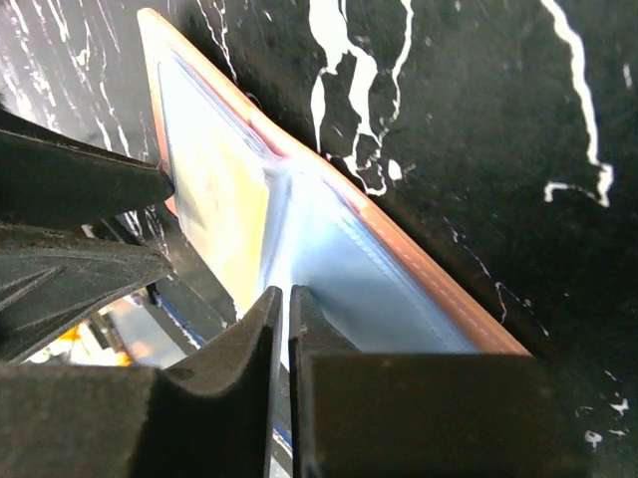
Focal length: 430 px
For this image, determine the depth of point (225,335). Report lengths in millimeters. Approximately 97 millimeters.
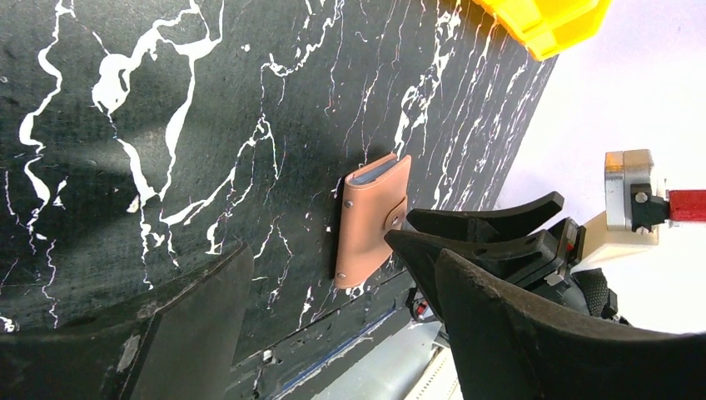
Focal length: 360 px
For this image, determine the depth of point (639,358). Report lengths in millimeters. Approximately 47 millimeters.
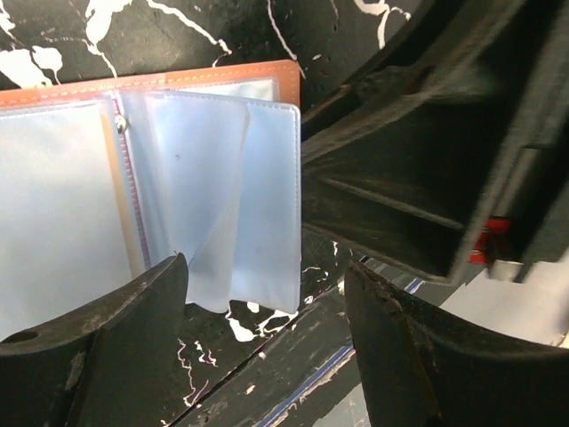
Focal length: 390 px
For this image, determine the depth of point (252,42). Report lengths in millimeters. Approximately 154 millimeters.
